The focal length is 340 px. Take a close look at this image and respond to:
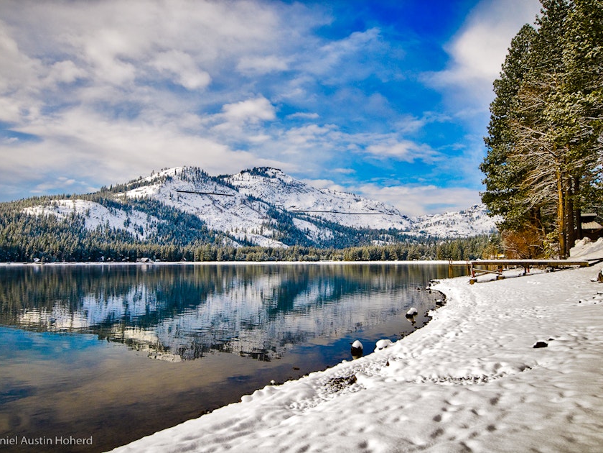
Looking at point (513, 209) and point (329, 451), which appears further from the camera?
point (513, 209)

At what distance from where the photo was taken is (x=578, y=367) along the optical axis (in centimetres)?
752

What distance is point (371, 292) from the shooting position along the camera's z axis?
151ft

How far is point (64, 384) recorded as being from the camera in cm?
1357

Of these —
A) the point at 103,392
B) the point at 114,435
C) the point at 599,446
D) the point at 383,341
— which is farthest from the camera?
the point at 383,341

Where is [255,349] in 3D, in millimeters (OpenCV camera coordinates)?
(-2536, 6653, 18473)

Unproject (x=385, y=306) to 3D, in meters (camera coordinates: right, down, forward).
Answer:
(7.79, 7.47, 32.37)

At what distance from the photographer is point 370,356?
1333 cm

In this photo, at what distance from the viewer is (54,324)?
26092 millimetres

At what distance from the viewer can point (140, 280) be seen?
72.3m

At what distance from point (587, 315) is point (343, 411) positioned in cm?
1149

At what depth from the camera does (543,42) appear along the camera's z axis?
28.7 m

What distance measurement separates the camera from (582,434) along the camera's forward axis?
15.4ft

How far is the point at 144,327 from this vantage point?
2517 centimetres

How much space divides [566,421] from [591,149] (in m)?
22.5

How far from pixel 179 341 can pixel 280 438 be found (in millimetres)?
17007

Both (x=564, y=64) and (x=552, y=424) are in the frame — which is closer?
(x=552, y=424)

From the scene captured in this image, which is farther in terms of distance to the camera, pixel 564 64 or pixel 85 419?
pixel 564 64

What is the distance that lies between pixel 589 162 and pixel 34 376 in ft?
111

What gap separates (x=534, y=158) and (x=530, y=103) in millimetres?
4531

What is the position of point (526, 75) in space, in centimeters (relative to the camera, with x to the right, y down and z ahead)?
(1892, -1275, 2981)

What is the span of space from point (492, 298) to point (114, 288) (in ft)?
175

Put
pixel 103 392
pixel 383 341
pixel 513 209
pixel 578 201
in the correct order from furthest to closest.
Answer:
pixel 513 209 → pixel 578 201 → pixel 383 341 → pixel 103 392
